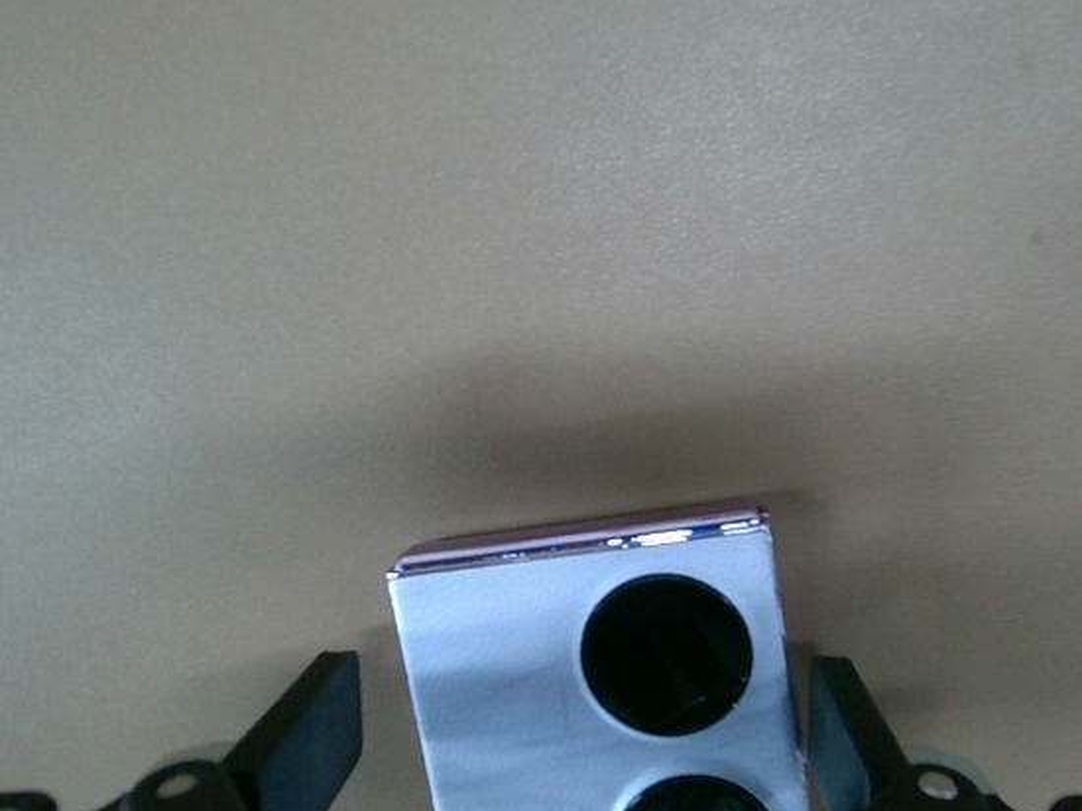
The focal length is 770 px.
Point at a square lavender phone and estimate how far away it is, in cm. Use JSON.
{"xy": [601, 680], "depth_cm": 14.1}
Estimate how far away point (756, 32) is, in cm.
14.1
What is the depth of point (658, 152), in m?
0.145
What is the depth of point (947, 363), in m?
0.146
